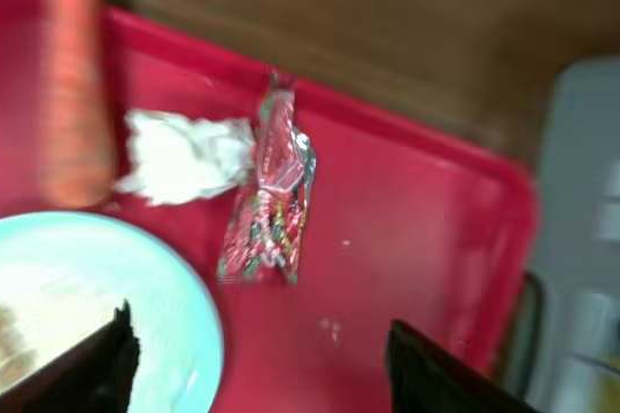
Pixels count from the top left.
Suppose the white tissue stays put and the carrot is blown away from it. Would the carrot drift to the right in the photo?
No.

If the arm reached for the image centre instead of the carrot, which way would it need to shift to reach the carrot, right or left?
Left.

A hand reaching in from which edge of the photo is less likely to knock the white tissue, left or right?
Right.

